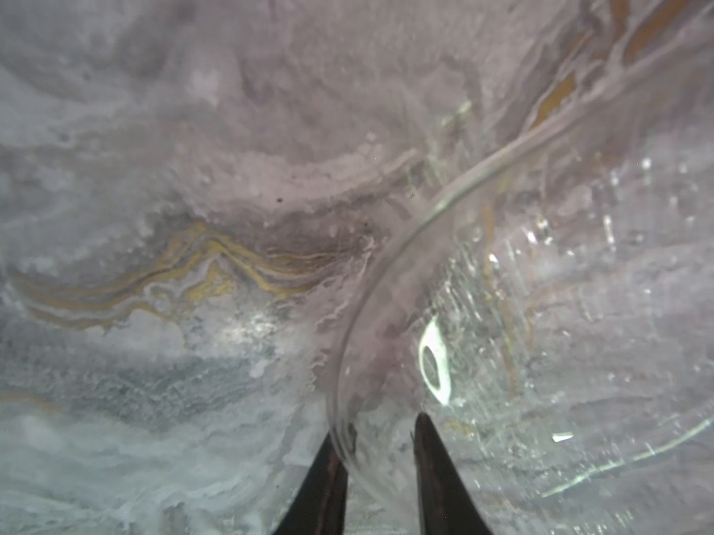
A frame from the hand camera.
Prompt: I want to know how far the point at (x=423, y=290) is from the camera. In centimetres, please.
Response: Approx. 8.2 cm.

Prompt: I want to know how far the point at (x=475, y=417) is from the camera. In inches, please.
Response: Approx. 4.1 in.

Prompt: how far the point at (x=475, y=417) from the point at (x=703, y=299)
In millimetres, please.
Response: Approx. 79 mm.

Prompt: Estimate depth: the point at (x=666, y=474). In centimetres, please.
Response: Approx. 12.2 cm.

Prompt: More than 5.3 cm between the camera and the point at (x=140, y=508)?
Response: Yes.

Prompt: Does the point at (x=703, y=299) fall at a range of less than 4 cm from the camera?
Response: No.

